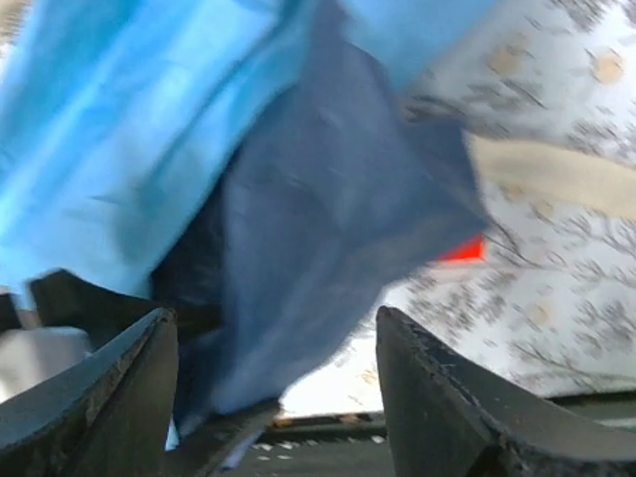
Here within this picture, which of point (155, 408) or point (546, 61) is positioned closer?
point (155, 408)

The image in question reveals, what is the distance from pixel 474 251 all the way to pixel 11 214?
276 mm

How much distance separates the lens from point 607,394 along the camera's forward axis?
321 mm

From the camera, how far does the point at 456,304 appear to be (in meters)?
0.332

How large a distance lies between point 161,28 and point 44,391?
238mm

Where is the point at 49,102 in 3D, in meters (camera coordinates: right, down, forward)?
(-0.145, -0.074, 0.319)

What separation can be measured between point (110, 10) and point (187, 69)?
0.052 meters

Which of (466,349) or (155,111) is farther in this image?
(466,349)

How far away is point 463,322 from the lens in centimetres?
33.3

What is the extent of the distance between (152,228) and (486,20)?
0.201 metres

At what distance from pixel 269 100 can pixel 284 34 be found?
3.1 centimetres

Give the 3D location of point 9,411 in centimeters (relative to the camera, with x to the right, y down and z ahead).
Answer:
(-4.4, 2.4, 8.3)

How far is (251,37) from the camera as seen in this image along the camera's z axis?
273 mm

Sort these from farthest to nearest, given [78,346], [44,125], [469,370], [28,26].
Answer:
[44,125] > [28,26] > [78,346] > [469,370]

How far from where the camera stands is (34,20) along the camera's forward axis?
282mm

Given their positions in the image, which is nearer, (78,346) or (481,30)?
(78,346)

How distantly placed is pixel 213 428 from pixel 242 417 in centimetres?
1.9

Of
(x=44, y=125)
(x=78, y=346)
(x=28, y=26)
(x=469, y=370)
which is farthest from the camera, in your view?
(x=44, y=125)

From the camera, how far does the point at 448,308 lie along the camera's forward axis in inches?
13.14

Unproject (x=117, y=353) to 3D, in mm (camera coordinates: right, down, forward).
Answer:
(-36, 21, 108)

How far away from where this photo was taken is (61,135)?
31.9 centimetres

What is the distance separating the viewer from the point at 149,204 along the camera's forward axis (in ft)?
1.064

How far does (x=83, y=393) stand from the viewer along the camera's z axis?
0.087m
